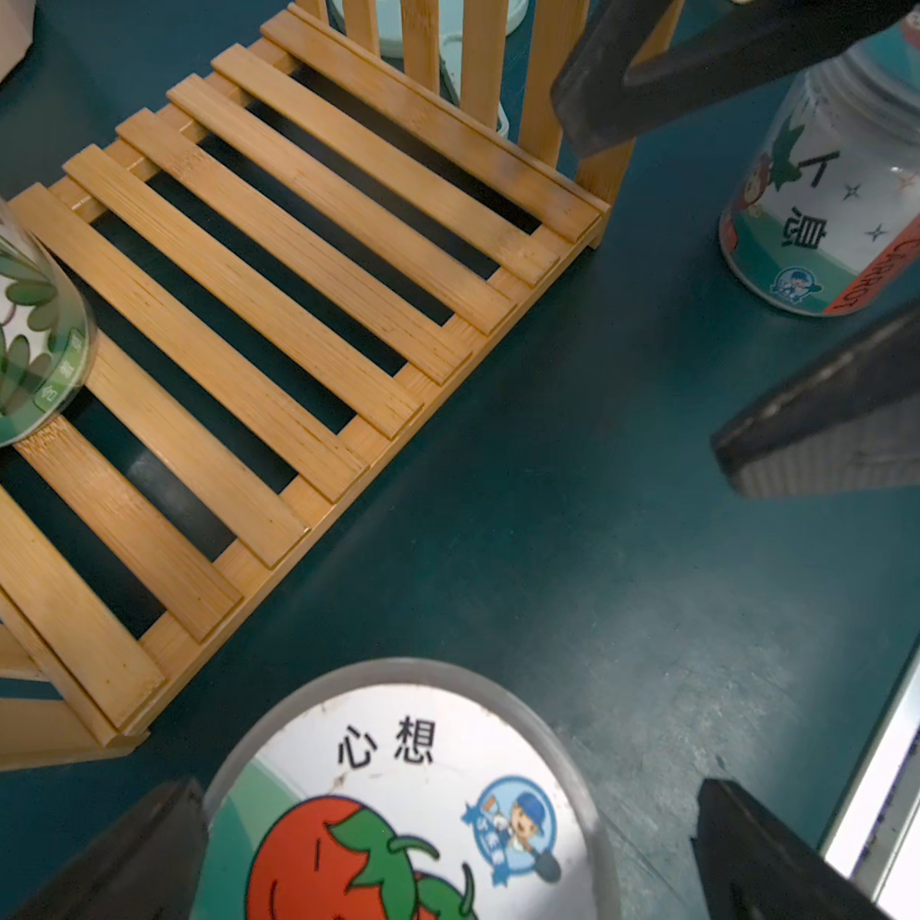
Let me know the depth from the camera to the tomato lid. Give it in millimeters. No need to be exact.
92 mm
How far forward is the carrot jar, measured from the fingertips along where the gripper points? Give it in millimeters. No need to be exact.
147 mm
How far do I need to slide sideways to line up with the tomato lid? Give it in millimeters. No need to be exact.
left 9 mm
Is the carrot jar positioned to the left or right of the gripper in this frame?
right
